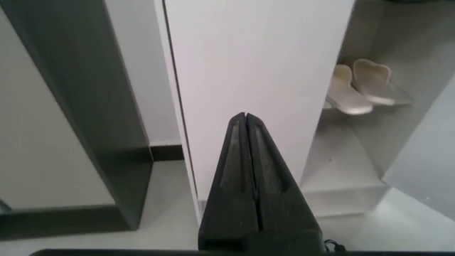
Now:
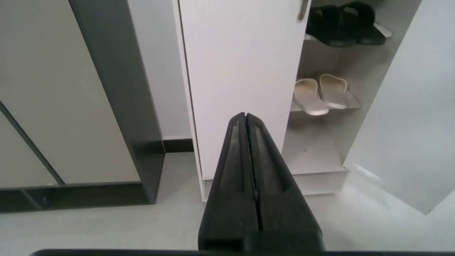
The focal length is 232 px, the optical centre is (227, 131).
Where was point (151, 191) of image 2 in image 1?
[131, 214]
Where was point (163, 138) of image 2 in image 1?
[150, 144]
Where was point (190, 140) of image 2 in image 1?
[181, 146]
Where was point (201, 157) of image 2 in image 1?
[196, 172]
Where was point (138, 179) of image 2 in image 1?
[111, 201]
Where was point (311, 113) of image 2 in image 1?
[349, 111]
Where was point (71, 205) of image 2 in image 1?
[28, 234]
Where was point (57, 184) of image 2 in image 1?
[1, 211]
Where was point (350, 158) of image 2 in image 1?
[394, 169]
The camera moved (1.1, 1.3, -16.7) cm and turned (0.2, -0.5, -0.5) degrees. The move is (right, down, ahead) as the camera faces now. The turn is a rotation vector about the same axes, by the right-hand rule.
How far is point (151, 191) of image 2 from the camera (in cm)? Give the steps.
Same point in image 1: (131, 214)
Lens distortion: small
With the camera's turn undone = (131, 214) rotated by (-0.2, 0.5, 0.5) degrees = (133, 214)
Disparity in y = 214 − 191 = 23 px
Pixels from centre = 214 − 131 = 83 px
Depth = (focal length × move down − pixels from centre × move ahead) / disparity = (232 × 1.3 − 83 × (-16.7)) / 23 = (301.6 − (-1386.1)) / 23 = 1687.7 / 23 = 73.4 cm
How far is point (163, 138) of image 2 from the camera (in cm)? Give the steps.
Same point in image 1: (150, 144)
Lens distortion: small
With the camera's turn undone = (150, 144) rotated by (-0.2, 0.5, 0.5) degrees = (152, 144)
Disparity in x = 152 − 163 = -11 px
Pixels from centre = 152 − 227 = -75 px
Depth = (focal length × move right − pixels from centre × move ahead) / disparity = (232 × 1.1 − (-75) × (-16.7)) / (-11) = (255.2 − 1252.5) / (-11) = -997.3 / (-11) = 90.7 cm
